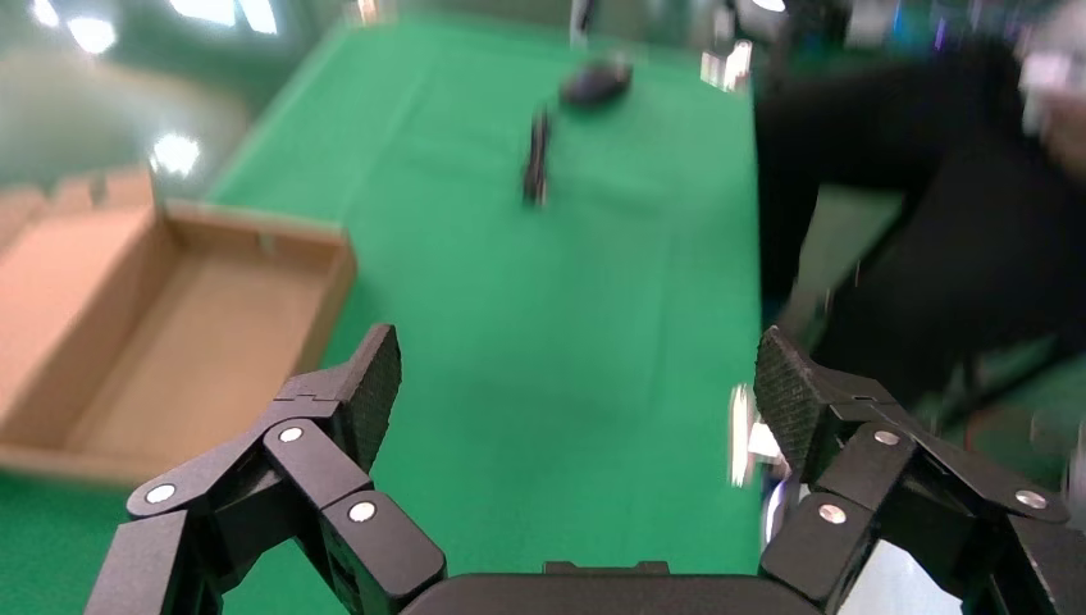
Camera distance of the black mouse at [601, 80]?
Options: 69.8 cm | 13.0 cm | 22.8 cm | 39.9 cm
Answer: 69.8 cm
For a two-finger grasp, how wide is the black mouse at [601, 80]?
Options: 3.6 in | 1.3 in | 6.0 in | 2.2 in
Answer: 2.2 in
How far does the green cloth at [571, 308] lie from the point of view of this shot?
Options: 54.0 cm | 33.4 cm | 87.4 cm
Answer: 54.0 cm
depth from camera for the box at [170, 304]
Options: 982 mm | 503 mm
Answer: 503 mm
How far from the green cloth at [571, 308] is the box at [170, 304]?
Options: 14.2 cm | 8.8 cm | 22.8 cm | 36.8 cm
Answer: 36.8 cm
